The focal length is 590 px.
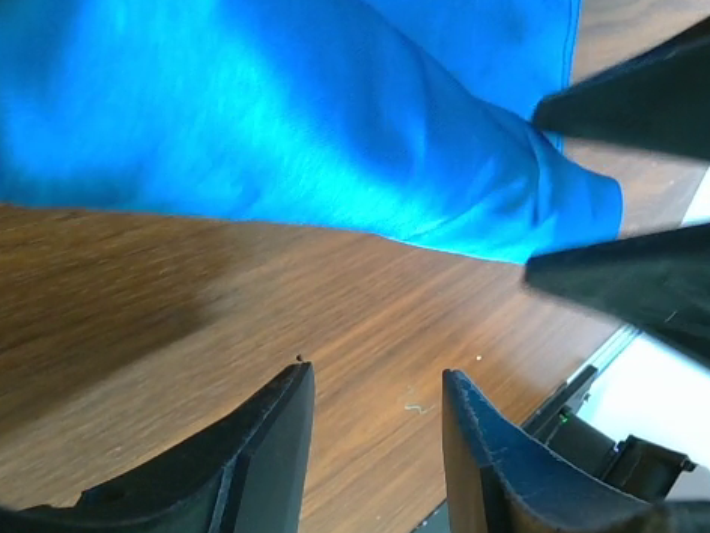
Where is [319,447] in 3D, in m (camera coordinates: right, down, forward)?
(-0.014, 0.074, 0.241)

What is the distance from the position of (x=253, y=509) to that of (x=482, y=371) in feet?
0.928

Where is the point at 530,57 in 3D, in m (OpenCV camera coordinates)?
(0.064, -0.076, 0.209)

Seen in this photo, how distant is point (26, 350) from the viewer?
0.124m

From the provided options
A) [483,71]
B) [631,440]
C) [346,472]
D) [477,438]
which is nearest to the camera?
[477,438]

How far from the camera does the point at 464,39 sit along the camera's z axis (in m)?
0.176

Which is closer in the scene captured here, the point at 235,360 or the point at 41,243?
the point at 41,243

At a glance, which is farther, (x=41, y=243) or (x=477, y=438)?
(x=41, y=243)

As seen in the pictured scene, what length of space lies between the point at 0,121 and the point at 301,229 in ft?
0.291

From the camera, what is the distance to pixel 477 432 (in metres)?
0.097

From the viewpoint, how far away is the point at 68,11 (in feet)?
0.273

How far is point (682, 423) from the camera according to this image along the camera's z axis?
76.5cm

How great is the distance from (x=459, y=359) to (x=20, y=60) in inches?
10.31

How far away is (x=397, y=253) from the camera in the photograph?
0.690ft

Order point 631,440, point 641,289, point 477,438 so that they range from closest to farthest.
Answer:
point 477,438 < point 641,289 < point 631,440

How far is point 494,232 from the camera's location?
176 millimetres

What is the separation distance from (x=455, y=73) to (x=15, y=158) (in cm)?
13.0

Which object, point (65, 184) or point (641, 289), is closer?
point (65, 184)

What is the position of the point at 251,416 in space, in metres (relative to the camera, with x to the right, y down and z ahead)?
(-0.018, 0.027, 0.107)

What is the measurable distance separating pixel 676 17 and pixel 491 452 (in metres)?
0.312

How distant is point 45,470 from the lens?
14.3 centimetres

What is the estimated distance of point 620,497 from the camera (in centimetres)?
6.9

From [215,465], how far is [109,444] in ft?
0.273
